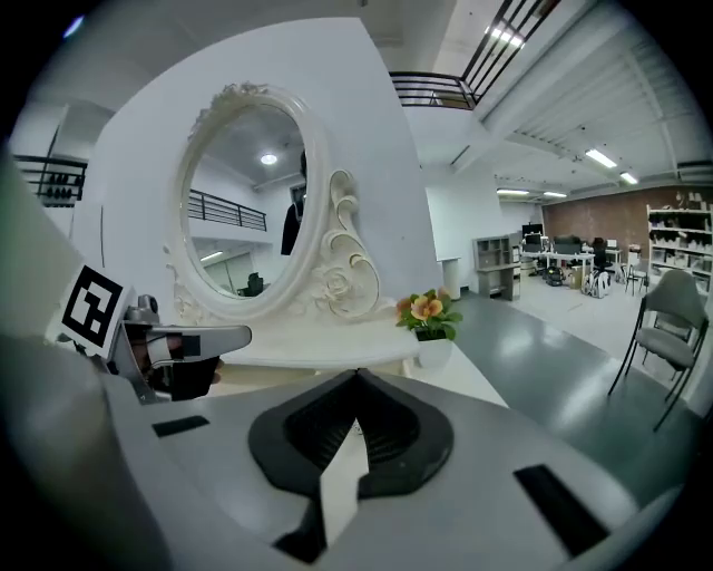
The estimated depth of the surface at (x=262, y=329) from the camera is 381 mm.
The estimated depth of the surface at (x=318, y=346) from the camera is 294 mm.
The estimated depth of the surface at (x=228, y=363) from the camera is 279 mm.
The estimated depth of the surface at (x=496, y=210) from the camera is 2889 mm.
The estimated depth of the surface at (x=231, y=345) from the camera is 142 mm.
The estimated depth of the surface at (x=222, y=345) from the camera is 134 mm.
